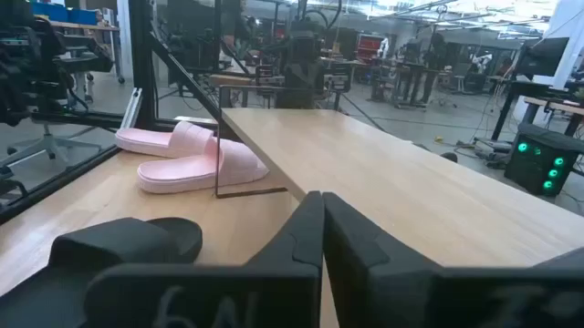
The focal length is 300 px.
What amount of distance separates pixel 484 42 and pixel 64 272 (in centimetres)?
471.8

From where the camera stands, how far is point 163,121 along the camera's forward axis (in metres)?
0.759

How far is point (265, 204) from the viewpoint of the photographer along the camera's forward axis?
479 millimetres

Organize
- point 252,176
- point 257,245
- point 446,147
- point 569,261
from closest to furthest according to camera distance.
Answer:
point 569,261
point 257,245
point 252,176
point 446,147

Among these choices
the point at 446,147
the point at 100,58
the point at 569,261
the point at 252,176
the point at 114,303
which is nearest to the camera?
the point at 114,303

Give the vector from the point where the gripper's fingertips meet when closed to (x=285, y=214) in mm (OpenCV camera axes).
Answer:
(-21, 57, 347)

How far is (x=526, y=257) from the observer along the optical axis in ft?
0.520

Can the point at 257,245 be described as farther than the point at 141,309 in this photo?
Yes

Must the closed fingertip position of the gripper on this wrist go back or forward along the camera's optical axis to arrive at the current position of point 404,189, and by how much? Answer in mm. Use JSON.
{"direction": "forward", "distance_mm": 114}

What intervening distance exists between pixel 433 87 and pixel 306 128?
414.4 centimetres

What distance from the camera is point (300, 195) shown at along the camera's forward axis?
0.212 metres

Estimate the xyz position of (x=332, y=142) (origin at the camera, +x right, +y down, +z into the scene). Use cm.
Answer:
(4.3, -2.4, 31.9)

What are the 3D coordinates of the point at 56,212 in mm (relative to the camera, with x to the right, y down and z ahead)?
(-316, 63, 394)

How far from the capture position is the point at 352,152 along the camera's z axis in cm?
29.6

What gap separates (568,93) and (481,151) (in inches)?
38.08

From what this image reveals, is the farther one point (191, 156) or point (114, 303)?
point (191, 156)

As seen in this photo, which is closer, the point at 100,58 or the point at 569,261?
the point at 569,261

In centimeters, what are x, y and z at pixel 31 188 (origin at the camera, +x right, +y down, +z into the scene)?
(-37.9, 3.3, 42.8)

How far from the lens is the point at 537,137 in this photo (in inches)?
115.02

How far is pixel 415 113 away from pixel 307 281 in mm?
4570

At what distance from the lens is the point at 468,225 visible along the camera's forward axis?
182 millimetres

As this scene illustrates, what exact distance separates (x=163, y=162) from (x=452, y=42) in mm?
4272

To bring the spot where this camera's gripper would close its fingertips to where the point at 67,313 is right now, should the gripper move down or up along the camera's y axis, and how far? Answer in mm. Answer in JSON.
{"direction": "down", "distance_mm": 102}

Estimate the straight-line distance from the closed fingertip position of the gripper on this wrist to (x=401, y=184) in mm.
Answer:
144

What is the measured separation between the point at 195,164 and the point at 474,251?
45.3cm

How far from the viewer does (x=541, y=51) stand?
3.302 meters

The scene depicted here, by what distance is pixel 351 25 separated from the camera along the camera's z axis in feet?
12.707
